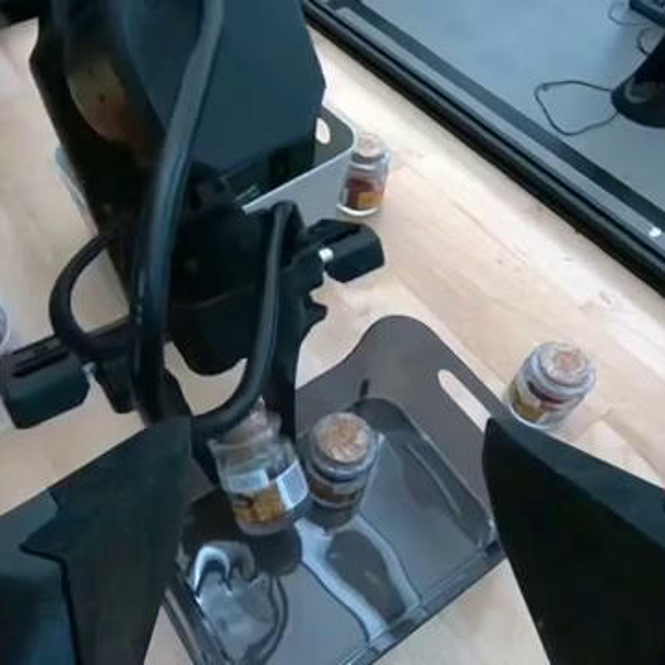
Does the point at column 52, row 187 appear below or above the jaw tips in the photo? above
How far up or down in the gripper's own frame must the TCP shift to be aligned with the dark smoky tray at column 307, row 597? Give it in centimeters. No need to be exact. down by 20
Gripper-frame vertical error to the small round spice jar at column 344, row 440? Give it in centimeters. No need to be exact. down by 11
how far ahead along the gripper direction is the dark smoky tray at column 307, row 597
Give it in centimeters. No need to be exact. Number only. 17
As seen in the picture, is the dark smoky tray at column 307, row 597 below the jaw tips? yes
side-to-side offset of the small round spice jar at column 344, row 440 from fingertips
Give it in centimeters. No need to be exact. right by 2
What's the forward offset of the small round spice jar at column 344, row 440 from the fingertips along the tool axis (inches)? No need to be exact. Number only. 8
